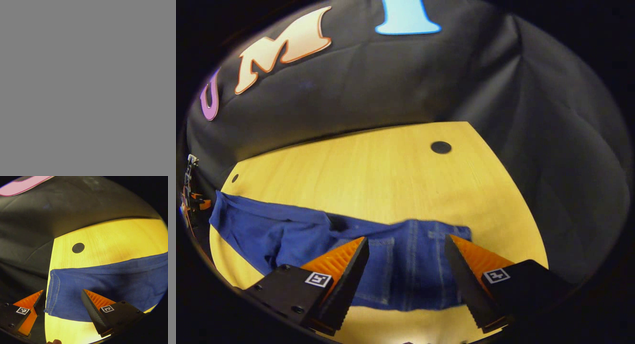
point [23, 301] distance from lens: 61 mm
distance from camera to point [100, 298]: 101 mm
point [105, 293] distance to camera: 142 mm
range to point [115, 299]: 128 mm
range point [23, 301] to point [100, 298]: 116 mm
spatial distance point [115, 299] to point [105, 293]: 28 mm
